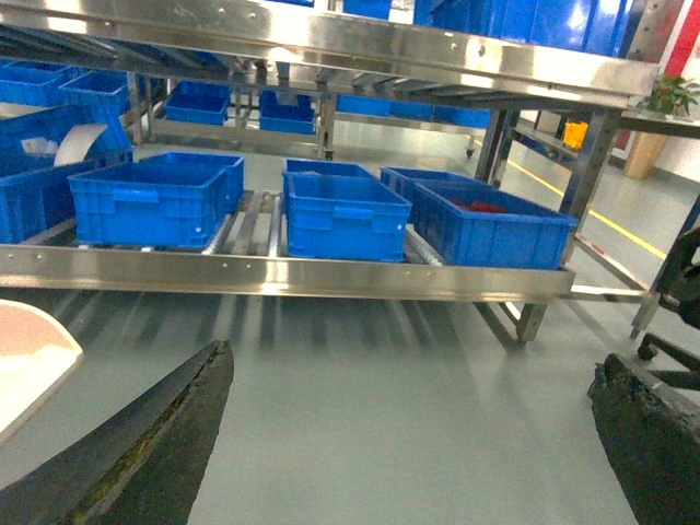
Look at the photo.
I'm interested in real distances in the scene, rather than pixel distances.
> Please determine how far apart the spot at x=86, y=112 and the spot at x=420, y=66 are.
It's about 1.16 metres.
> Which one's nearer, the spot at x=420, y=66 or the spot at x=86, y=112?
The spot at x=420, y=66, by the look of it.
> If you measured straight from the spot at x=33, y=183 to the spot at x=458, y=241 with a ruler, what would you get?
It comes to 1.08 metres.
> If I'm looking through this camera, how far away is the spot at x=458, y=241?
Depth: 1.21 metres.
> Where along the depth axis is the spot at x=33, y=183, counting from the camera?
The spot at x=33, y=183 sits about 1.05 metres away.
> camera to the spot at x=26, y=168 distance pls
Around 1.37 metres.
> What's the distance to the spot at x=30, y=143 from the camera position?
Somewhere near 1.42 metres.
